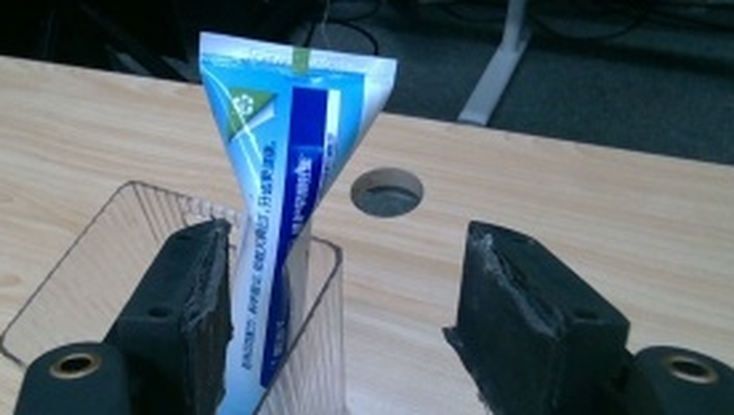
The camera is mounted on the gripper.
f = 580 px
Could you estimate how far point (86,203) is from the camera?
0.408 m

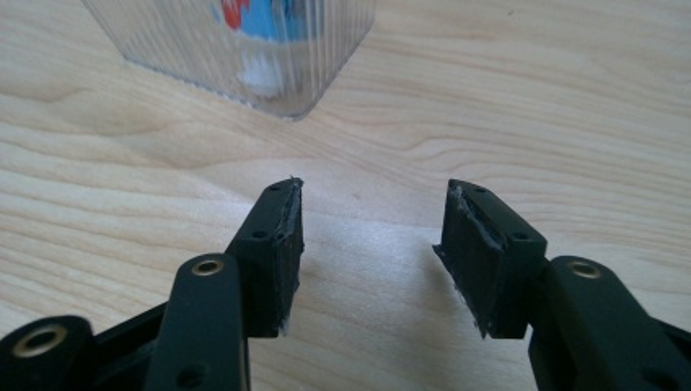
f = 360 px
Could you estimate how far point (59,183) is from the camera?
0.132 m

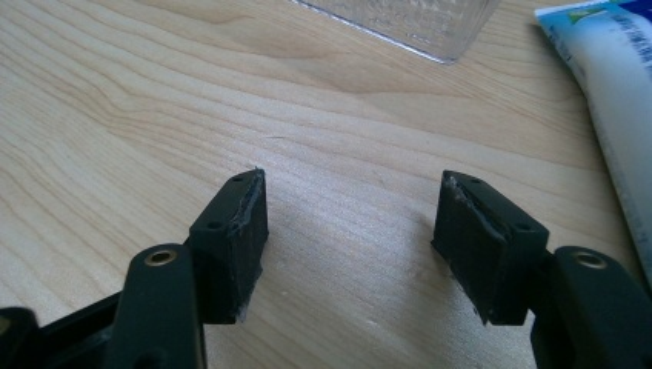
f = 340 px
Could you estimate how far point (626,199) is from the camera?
0.103 m

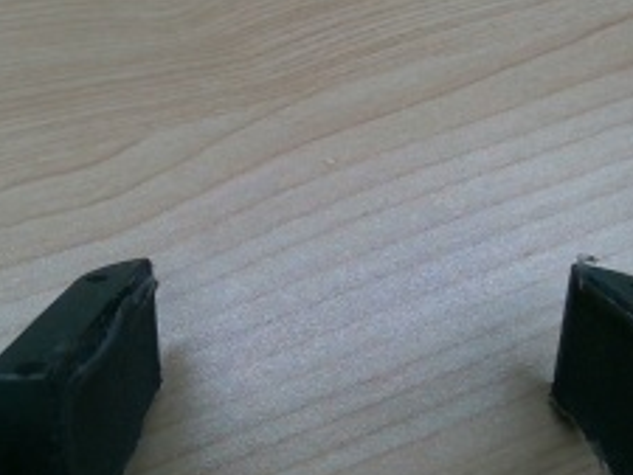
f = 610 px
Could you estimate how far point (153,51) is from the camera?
0.154 m

